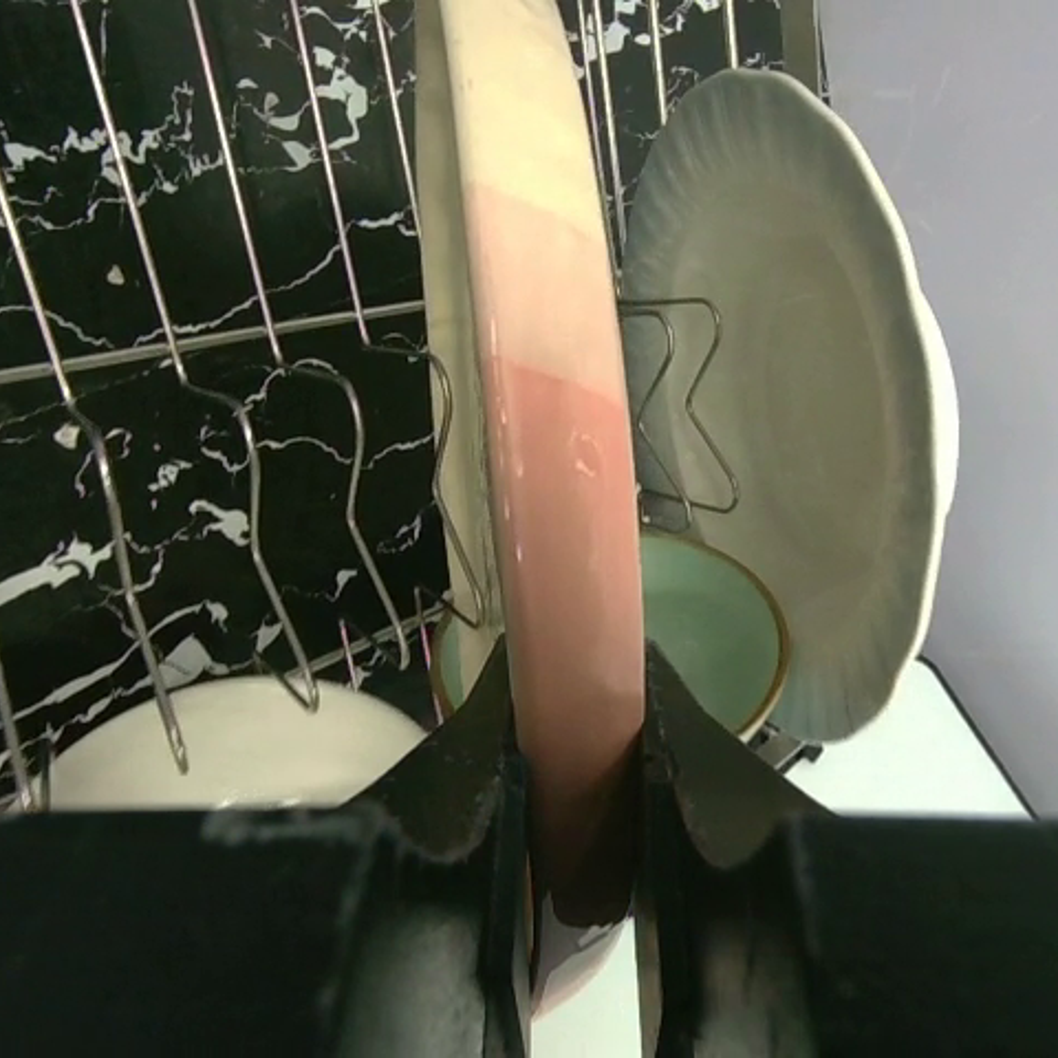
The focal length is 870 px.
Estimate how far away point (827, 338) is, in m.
0.241
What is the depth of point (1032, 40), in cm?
42.2
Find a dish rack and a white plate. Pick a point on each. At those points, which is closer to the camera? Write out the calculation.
Dish rack: at (635, 38), depth: about 38.5 cm
White plate: at (761, 214), depth: about 25.4 cm
Depths: 25.4 < 38.5
Closer: white plate
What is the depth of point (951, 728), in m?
0.570
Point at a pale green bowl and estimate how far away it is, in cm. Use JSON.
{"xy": [713, 618], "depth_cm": 30.5}
